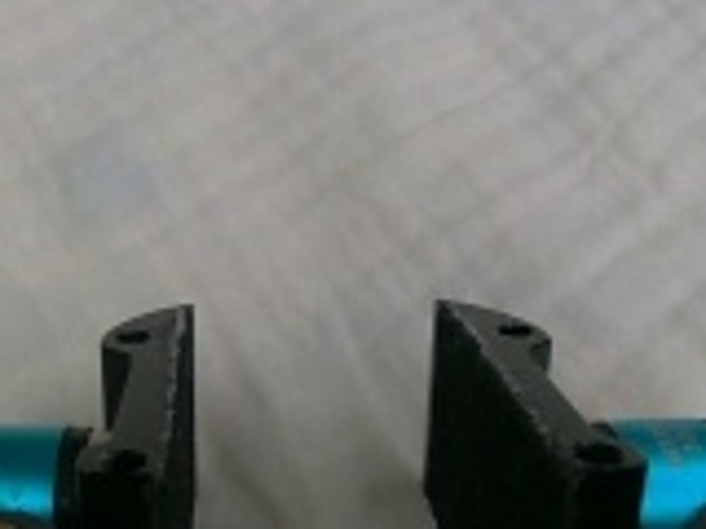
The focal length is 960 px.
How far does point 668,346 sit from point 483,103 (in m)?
0.051

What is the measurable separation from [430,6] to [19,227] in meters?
0.082

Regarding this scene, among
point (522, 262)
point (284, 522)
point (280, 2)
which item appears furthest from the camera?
point (280, 2)

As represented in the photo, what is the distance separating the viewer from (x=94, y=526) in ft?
0.227

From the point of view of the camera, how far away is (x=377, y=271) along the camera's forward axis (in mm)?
155

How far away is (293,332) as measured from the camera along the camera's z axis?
149 millimetres

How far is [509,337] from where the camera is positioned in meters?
0.097

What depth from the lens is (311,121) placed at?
166 mm

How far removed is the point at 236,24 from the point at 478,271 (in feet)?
0.205

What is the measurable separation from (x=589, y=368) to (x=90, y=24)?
0.104m

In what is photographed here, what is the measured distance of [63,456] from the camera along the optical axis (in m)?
0.077

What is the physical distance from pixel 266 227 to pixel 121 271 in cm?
2.5

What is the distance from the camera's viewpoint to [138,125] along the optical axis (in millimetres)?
163

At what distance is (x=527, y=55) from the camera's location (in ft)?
0.570

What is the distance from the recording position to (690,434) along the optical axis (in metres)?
0.084

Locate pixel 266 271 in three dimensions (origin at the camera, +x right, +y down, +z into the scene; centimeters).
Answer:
(-1.4, 0.1, 15.3)

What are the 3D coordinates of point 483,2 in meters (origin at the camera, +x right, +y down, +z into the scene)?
(0.022, -0.046, 0.179)

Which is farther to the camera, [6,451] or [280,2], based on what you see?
[280,2]

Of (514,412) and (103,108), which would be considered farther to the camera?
(103,108)

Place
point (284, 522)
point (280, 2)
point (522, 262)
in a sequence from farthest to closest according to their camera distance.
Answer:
point (280, 2), point (522, 262), point (284, 522)

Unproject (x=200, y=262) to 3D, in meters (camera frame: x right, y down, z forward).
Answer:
(-0.025, 0.000, 0.153)
